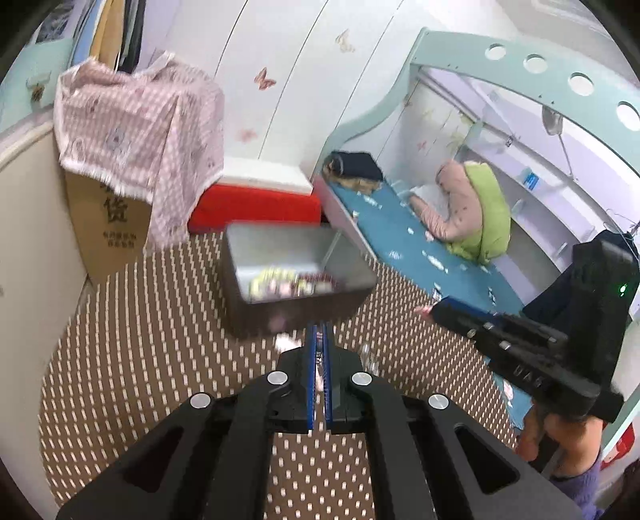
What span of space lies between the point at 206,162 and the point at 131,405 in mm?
1117

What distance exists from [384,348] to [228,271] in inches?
7.73

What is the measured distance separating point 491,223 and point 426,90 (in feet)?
3.333

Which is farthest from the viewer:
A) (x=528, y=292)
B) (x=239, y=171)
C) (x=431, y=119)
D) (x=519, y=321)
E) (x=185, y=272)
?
(x=431, y=119)

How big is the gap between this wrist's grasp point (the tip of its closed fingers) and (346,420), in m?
0.070

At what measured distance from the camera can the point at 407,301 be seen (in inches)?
14.29

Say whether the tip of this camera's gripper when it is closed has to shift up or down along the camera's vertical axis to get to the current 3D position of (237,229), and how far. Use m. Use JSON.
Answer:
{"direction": "up", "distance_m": 0.074}

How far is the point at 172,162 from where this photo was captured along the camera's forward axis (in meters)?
0.534

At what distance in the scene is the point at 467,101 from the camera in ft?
4.443

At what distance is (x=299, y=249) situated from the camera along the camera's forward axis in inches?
11.88

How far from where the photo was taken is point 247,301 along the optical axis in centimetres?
18.1

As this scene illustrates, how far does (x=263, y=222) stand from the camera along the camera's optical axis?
4.323 feet

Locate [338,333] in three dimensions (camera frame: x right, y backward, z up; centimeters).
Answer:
(1.9, -27.4, -7.3)

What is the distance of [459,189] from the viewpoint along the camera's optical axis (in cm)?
129.4

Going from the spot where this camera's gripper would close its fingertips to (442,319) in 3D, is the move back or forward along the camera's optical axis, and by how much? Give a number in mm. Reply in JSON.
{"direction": "forward", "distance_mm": 41}

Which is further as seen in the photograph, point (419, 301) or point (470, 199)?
point (470, 199)

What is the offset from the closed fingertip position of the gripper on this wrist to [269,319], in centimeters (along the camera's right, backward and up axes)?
(-4.6, -8.0, -1.0)

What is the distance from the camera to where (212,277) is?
0.264 metres

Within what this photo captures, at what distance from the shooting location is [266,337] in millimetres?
234

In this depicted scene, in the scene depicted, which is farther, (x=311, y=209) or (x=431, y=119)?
(x=431, y=119)

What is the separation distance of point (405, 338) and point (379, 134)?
1586 mm

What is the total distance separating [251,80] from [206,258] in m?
1.275

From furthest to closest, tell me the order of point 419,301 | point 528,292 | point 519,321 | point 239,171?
point 528,292 > point 239,171 > point 419,301 > point 519,321

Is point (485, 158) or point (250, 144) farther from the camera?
point (485, 158)

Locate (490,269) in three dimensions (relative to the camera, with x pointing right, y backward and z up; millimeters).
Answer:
(1200, -1462, -5)

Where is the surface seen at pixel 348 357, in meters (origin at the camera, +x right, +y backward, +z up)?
(0.010, -0.092, -0.035)

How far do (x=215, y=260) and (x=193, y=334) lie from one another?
0.351ft
